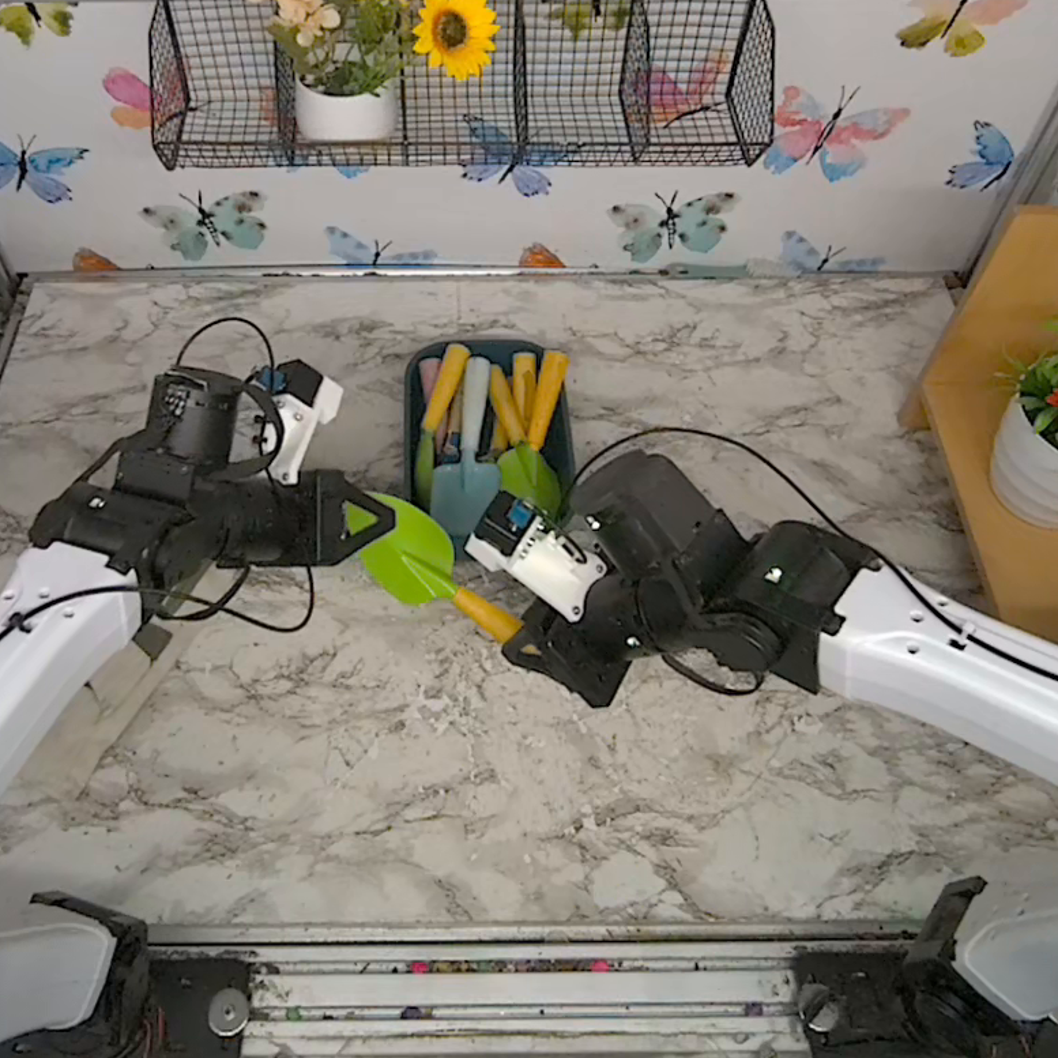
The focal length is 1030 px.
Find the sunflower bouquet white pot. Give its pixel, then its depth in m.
(353, 19), 0.879 m
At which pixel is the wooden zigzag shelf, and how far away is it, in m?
(1000, 273), 0.921 m
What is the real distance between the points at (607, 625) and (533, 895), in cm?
28.9
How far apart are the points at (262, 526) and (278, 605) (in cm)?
30.3
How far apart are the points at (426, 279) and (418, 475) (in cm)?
34.5
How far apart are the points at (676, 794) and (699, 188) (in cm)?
66.4
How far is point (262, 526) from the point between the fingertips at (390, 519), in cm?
13.4
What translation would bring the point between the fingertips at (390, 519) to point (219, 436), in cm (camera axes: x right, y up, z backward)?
-10.2, 7.2, 13.9
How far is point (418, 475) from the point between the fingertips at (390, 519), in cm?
19.1
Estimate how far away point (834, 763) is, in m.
0.874
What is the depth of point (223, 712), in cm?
90.2
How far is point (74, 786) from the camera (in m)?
0.858
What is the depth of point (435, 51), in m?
0.817
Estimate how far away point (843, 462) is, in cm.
107.7
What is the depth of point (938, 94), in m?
1.064
